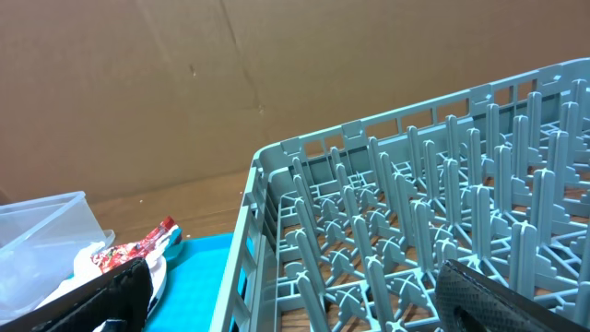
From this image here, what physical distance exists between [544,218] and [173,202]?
0.60 metres

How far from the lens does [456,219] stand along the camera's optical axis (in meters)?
0.32

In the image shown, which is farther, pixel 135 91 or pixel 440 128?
pixel 135 91

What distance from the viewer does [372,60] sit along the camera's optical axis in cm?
53.7

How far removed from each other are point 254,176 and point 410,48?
1.194 ft

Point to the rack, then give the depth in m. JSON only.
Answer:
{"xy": [416, 203], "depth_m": 0.252}

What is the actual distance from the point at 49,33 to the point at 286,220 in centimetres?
59.1

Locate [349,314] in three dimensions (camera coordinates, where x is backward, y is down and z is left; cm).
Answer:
(-26.8, 13.4, -5.2)

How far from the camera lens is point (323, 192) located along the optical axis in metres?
0.48

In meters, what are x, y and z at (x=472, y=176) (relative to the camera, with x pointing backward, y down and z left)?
(-0.366, 0.015, -0.222)

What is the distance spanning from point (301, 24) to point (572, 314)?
0.50 m

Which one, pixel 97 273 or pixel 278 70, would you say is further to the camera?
pixel 278 70

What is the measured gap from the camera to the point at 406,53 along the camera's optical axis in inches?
20.70

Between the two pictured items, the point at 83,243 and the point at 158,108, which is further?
the point at 158,108

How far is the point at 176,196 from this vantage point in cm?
64.7

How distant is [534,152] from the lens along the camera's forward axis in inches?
14.66

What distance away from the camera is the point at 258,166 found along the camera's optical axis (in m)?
0.43

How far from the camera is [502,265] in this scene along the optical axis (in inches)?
10.54
